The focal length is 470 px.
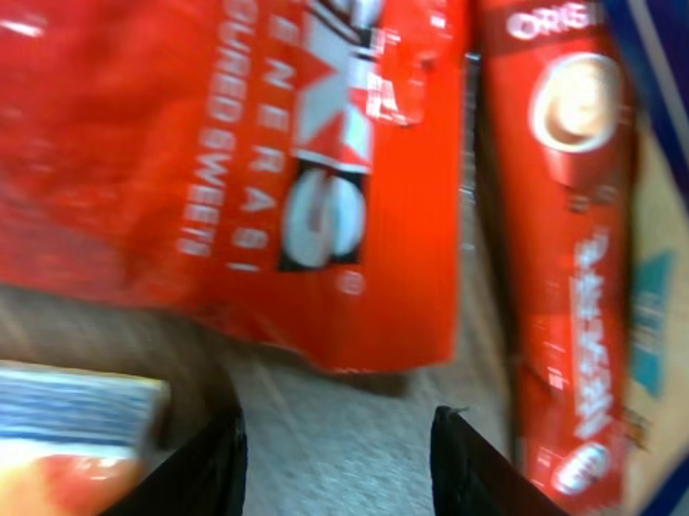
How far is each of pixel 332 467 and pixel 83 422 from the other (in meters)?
0.056

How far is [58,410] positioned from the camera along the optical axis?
0.071 m

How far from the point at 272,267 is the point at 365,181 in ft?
0.068

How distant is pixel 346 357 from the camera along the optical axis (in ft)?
0.263

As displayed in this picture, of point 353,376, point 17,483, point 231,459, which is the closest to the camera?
point 17,483

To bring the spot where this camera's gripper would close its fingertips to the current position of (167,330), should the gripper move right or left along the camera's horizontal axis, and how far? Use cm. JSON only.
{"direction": "left", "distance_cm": 3.3}

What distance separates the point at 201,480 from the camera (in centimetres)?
6.6

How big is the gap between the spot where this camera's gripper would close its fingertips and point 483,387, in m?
0.038

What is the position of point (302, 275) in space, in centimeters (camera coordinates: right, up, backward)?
(-0.7, -0.3, -7.4)

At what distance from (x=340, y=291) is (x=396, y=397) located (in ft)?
0.135

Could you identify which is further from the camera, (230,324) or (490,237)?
(490,237)

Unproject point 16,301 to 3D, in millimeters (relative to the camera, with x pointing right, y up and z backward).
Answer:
(-59, -8, -83)

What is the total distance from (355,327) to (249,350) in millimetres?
27

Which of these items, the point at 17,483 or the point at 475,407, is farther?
the point at 475,407

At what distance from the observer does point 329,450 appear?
0.105m

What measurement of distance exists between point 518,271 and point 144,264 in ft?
0.239

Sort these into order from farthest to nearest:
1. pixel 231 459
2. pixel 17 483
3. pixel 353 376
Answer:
pixel 353 376
pixel 231 459
pixel 17 483

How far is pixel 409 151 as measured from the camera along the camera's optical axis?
0.078 meters

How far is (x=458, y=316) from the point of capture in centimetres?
10.6

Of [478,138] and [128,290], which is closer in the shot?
[128,290]

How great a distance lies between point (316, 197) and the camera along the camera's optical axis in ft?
0.238

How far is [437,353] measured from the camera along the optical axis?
0.086m

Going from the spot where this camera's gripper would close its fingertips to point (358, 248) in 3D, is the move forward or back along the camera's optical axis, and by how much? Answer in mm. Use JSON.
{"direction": "back", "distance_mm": 18}

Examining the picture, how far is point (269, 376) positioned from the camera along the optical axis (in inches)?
3.85

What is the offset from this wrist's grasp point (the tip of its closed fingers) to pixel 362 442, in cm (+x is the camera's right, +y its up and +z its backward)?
(0.6, -0.8, -1.2)

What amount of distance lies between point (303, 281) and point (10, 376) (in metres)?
0.051

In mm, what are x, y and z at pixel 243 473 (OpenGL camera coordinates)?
(-20, -43, -92)
